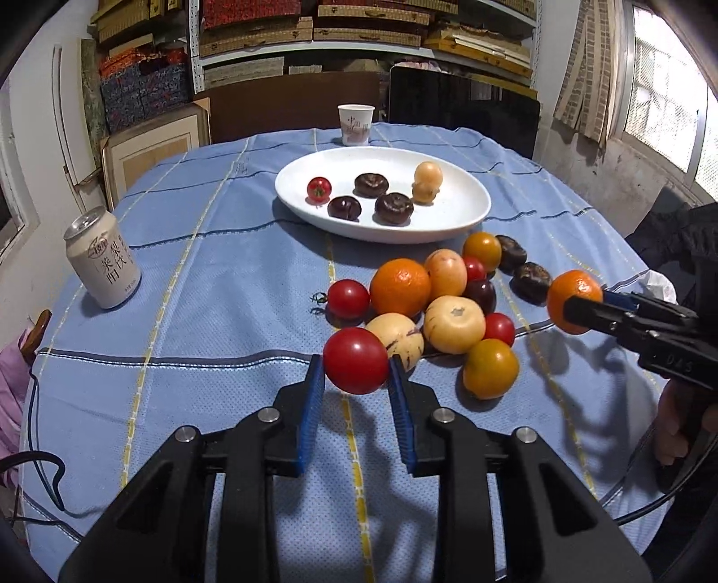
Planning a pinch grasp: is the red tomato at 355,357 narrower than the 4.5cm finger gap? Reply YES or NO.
YES
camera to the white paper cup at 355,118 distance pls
44.9cm
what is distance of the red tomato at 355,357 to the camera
11.1cm
